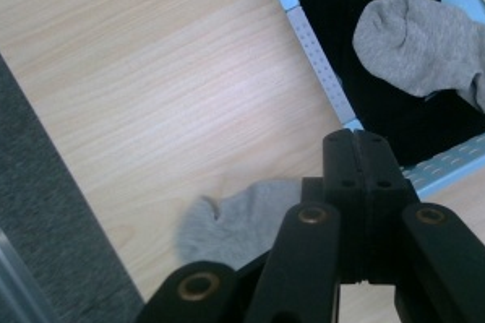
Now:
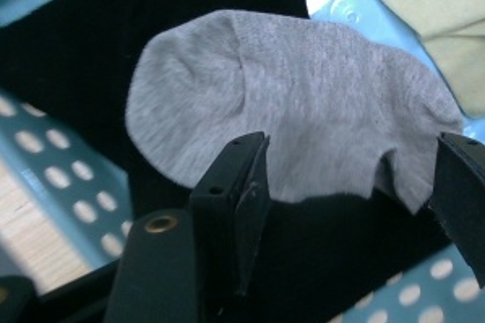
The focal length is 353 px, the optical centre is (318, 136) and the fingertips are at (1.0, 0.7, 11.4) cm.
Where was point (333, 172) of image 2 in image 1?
[446, 83]
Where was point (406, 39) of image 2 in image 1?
out of view
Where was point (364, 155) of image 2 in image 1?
[465, 74]
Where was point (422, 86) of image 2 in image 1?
out of view
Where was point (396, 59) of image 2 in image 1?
out of view
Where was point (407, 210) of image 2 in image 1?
[482, 110]
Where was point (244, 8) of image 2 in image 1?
out of view
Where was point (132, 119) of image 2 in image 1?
[355, 39]
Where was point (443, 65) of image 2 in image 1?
out of view
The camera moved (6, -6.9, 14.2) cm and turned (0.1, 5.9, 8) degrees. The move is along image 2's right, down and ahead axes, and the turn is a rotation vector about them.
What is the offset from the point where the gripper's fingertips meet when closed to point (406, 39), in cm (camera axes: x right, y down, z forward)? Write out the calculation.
Same point in image 1: out of view, so can't triangulate
Depth by eye ≈ 17.9 cm
Right of the camera = (x - centre x) × depth / focal length = (406 - 318) × 17.9 / 353 = 4.5 cm
Down from the camera = (y - centre y) × depth / focal length = (39 - 136) × 17.9 / 353 = -4.9 cm
From the fingertips = (right, down, depth) - fingertips = (4.5, -4.9, 17.9) - (1.0, 0.7, 11.4) = (3.5, -5.6, 6.5) cm
Between the fingers? no
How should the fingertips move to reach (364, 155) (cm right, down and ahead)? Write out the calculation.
Same point in image 1: (465, 74)
Lens distortion: small
Corrected for the turn = (465, 74) rotated by (-0.1, -5.9, -8) degrees = (415, 60)
Shift in y = 60 - 155 = -95 px
Pixels from centre = 60 - 136 = -76 px
Depth = (focal length × move down - pixels from centre × move ahead) / shift = (353 × (-6.9) - (-76) × 14.2) / (-95) = (-2435.7 - (-1079.2)) / (-95) = -1356.5 / (-95) = 14.3 cm
Right of the camera = (x - centre x) × depth / focal length = (364 - 318) × 14.3 / 353 = 1.9 cm
Down from the camera = (y - centre y) × depth / focal length = (155 - 136) × 14.3 / 353 = 0.8 cm
From the fingertips = (right, down, depth) - fingertips = (1.9, 0.8, 14.3) - (1.0, 0.7, 11.4) = (0.9, 0.1, 2.9) cm
Between the fingers? no
